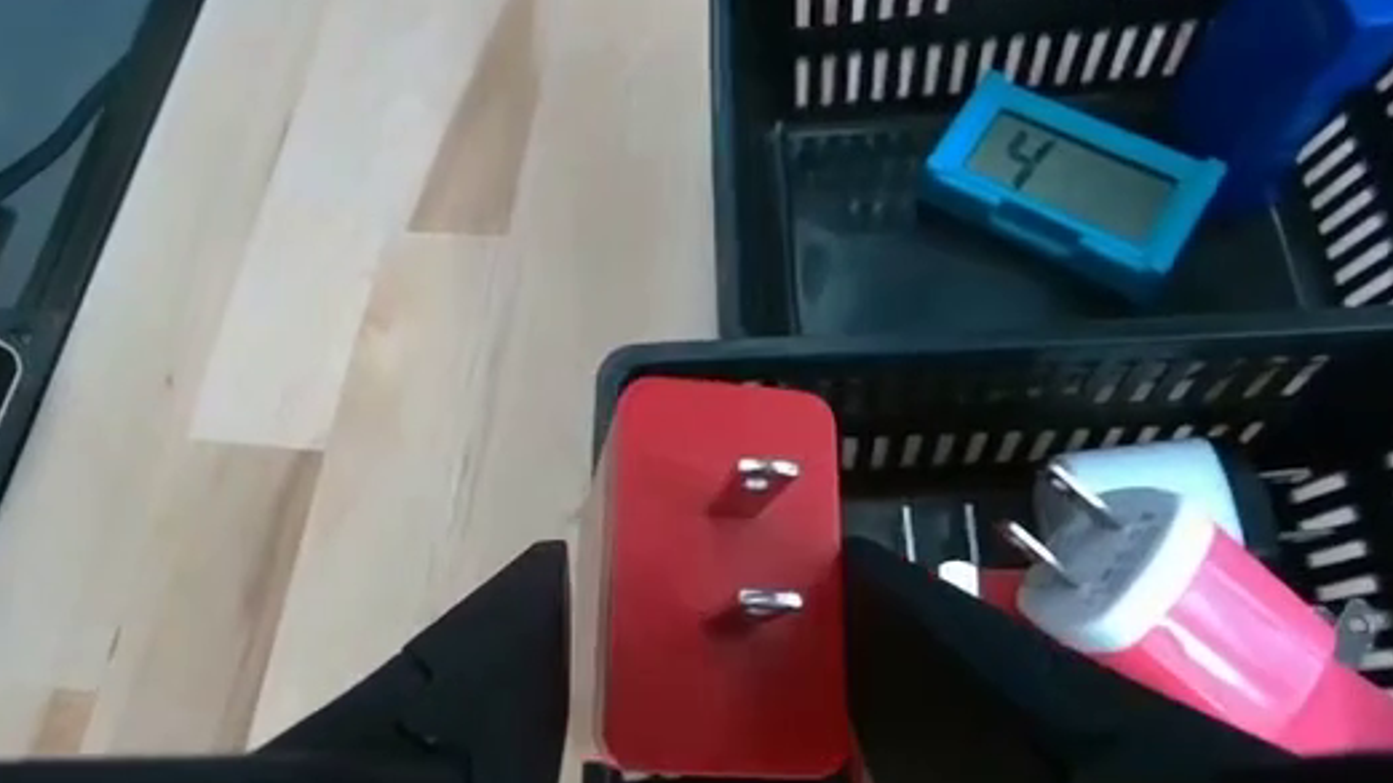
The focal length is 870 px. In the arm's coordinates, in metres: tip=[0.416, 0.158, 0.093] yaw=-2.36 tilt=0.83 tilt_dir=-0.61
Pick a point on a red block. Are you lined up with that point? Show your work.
Red block: at (717, 583)
Spot straight below the gripper: (718, 569)
Offset right in the picture ≈ 0.001 m
Offset up in the picture ≈ -0.005 m
Picture right, in the arm's axes = (cos(yaw), sin(yaw)) = (cos(-2.36), sin(-2.36)) = (-0.710, -0.704)
Picture up, in the arm's axes = (-sin(yaw), cos(yaw)) = (0.704, -0.710)
Move = offset right * picture right + offset up * picture up = 0.001 * (-0.710, -0.704) + (-0.005) * (0.704, -0.710) = (-0.004, 0.003) m
Goal = tip + move = (0.416, 0.158) + (-0.004, 0.003) = (0.412, 0.161) m
Distance to move = sqrt((-0.004)^2 + 0.003^2) = 0.005 m
Lined up (within 0.02 m)? 0.005 < 0.02, so yes
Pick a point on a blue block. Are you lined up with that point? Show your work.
Blue block: at (1346, 17)
Spot straight below the gripper: (718, 569)
Offset right in the picture ≈ 0.121 m
Offset up in the picture ≈ 0.109 m
Picture right, in the arm's axes = (cos(yaw), sin(yaw)) = (cos(-2.36), sin(-2.36)) = (-0.710, -0.704)
Picture up, in the arm's axes = (-sin(yaw), cos(yaw)) = (0.704, -0.710)
Move = offset right * picture right + offset up * picture up = 0.121 * (-0.710, -0.704) + 0.109 * (0.704, -0.710) = (-0.009, -0.163) m
Goal = tip + move = (0.416, 0.158) + (-0.009, -0.163) = (0.407, -0.005) m
Distance to move = sqrt((-0.009)^2 + (-0.163)^2) = 0.163 m
Lined up (within 0.02 m)? 0.163 >= 0.02, so no
